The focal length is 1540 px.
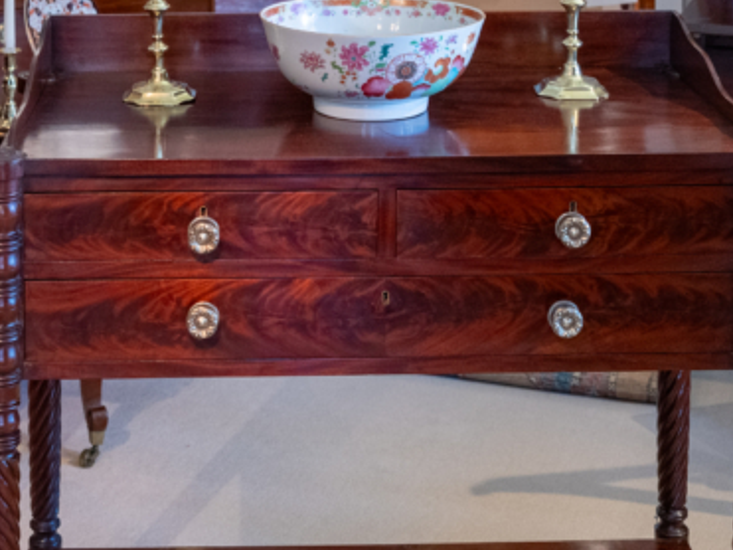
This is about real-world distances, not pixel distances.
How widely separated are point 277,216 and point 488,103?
41 centimetres

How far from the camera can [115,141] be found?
5.99ft

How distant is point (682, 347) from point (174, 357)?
602 millimetres

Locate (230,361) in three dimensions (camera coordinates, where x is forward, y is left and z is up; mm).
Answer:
(1809, 161, -101)

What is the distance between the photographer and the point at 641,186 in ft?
5.84

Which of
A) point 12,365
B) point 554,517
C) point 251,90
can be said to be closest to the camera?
point 12,365

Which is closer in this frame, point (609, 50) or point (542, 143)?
point (542, 143)

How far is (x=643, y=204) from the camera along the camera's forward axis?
5.85 feet

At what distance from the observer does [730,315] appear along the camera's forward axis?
5.94 ft

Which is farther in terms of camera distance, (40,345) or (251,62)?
(251,62)

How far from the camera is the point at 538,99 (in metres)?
2.06

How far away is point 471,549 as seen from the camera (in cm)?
233

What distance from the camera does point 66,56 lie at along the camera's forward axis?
216 centimetres

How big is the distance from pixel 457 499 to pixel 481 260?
1.12m

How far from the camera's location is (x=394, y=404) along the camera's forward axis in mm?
3265

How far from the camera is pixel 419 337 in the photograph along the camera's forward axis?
1816mm

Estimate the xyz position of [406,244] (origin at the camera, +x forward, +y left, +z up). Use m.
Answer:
(1.79, -0.05, 0.04)

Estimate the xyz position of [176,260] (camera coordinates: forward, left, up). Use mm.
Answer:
(1779, 219, 17)

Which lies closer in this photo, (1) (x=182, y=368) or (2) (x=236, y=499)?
(1) (x=182, y=368)

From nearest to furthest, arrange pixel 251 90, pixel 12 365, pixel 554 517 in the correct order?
pixel 12 365 < pixel 251 90 < pixel 554 517

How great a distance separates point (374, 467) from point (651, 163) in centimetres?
132

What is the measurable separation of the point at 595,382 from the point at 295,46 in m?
1.57

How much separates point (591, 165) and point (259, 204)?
1.26 feet
